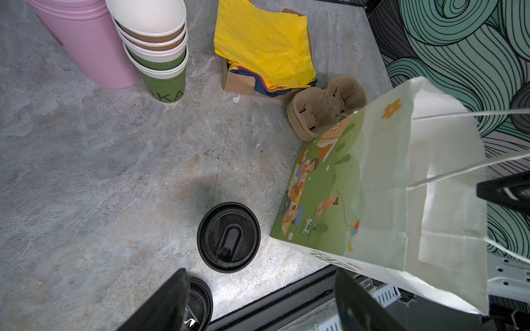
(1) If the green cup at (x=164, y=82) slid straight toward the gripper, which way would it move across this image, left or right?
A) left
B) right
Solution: B
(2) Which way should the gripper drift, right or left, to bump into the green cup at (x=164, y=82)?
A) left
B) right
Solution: A
